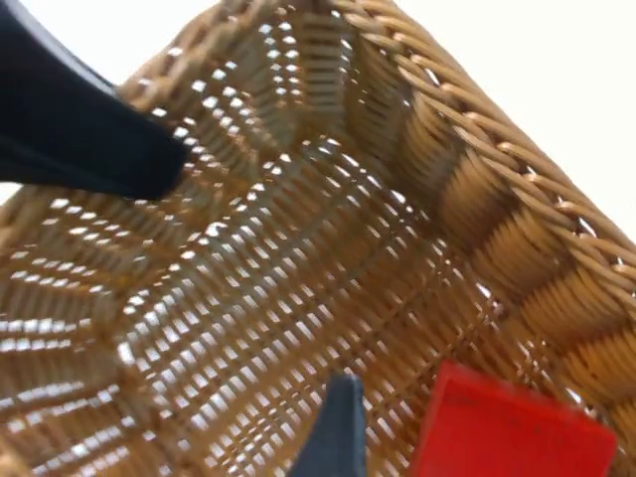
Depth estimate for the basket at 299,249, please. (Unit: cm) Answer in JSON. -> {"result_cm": 31.3}
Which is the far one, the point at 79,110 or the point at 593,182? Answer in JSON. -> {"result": "point at 593,182"}
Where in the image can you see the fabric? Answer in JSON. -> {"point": null}
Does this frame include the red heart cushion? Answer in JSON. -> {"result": false}
